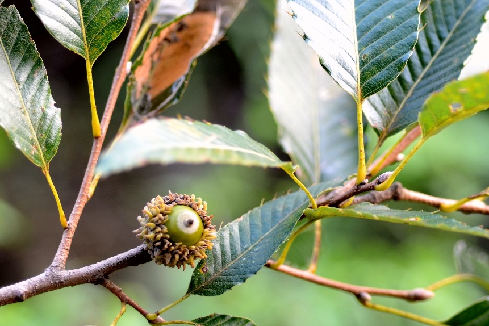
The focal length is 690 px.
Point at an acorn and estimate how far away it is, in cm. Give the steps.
Location: (176, 229)
Edges: (143, 207), (206, 250)
Size in pixels = √((206 − 143)² + (250 − 207)²) = 76 px
Real size ≈ 2.5 cm
Distance from the camera = focal length × real size ÷ size in pixels = 690 × 2.5 ÷ 76 = 22.7 cm
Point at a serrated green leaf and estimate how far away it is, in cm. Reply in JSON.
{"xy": [421, 222], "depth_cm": 20.6}
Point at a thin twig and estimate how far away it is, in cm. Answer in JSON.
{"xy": [107, 119], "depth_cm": 23.5}
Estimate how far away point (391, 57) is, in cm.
22.7
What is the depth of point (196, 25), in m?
0.283
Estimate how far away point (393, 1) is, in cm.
23.4
